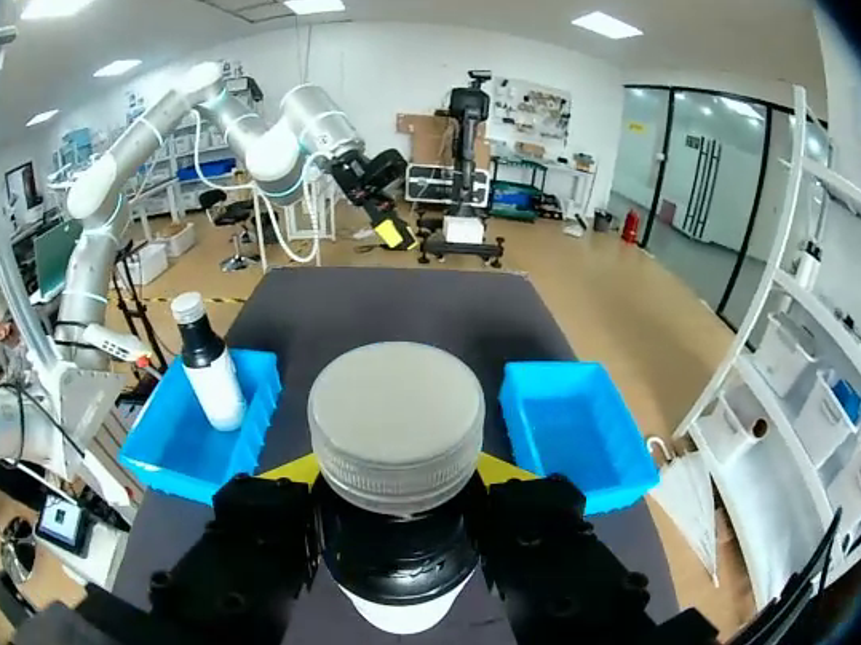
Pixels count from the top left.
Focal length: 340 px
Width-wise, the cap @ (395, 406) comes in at forty-one millimetres.
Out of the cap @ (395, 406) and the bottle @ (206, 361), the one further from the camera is the bottle.
